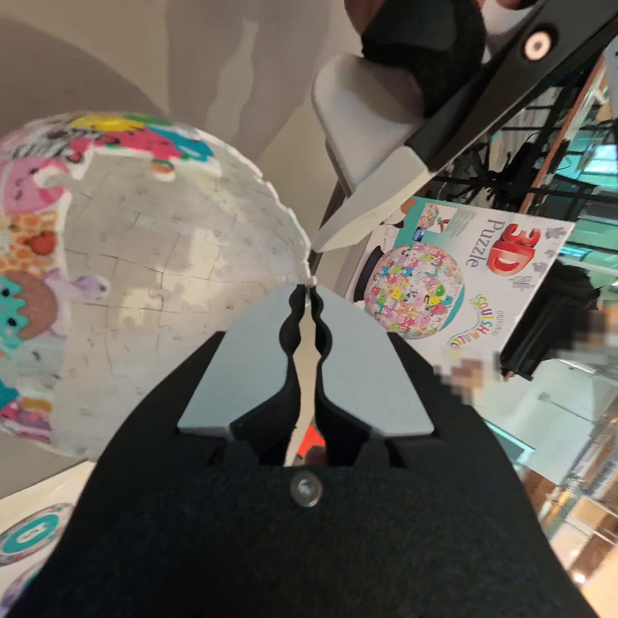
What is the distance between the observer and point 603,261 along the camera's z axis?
4747mm

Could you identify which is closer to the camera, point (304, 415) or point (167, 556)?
point (167, 556)

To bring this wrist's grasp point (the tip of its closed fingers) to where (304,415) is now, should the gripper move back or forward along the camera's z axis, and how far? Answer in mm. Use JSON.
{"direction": "forward", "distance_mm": 304}

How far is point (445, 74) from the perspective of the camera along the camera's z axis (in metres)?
0.082

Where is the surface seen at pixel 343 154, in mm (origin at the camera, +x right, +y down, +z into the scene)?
(14, -62, 103)

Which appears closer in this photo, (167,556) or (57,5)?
(167,556)

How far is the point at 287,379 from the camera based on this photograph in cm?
7.5

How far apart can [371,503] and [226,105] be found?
20.8 centimetres

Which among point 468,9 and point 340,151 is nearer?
point 468,9

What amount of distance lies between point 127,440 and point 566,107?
8.722 feet

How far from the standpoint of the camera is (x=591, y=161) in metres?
3.266

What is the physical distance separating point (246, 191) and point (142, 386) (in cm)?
8.7

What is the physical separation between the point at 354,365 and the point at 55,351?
0.252 ft

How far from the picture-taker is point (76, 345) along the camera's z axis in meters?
0.066

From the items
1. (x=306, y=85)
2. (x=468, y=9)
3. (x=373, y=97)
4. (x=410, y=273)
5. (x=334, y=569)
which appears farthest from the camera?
(x=410, y=273)

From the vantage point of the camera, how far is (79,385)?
0.230 ft

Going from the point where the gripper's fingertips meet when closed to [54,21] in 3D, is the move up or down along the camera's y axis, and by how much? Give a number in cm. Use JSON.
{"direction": "up", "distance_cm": 10.5}

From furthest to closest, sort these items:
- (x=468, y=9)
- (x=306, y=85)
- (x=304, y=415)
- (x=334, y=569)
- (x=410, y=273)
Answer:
1. (x=304, y=415)
2. (x=410, y=273)
3. (x=306, y=85)
4. (x=468, y=9)
5. (x=334, y=569)

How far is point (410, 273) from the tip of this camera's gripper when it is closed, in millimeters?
222

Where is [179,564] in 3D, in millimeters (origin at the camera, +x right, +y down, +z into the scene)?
(-20, 39, 40)

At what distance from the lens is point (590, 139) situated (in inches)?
90.97

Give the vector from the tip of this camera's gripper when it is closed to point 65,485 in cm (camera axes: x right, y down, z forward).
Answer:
(-17.3, 13.6, 4.2)

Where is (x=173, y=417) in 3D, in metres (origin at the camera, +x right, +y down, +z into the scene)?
(-0.034, 0.027, 0.065)

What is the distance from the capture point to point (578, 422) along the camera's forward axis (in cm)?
454.1

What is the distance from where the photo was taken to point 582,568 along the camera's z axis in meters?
3.551

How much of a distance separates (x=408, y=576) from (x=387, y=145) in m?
0.120

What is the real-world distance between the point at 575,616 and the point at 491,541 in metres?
0.013
